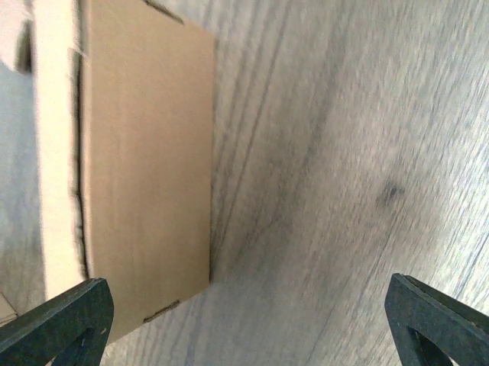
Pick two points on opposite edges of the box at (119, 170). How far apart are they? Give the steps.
True size: about 10.1 cm
Endpoints: (39, 170), (210, 170)
Apparent size = 210 - 39 = 171 px
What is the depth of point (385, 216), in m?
0.163
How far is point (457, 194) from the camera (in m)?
0.146
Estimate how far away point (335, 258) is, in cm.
17.8
